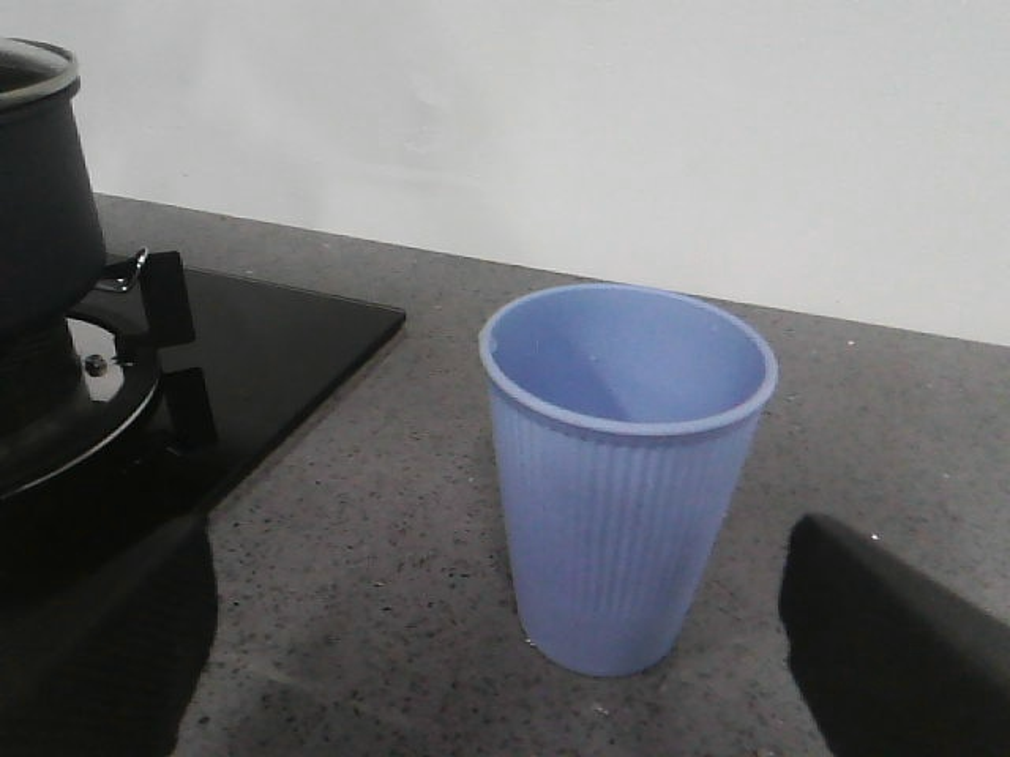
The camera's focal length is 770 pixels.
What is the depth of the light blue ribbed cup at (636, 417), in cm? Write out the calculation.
Actual size: about 11.7 cm
Edge pixels: (618, 285), (670, 649)
Size in the image = sqrt((670 - 618)^2 + (649 - 285)^2) = 368 px
Depth = focal length * actual size / size in the image = 770 * 11.7 / 368 = 24.5 cm
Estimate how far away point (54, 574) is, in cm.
27.4
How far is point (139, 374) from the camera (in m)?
0.37
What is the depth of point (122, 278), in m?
0.36
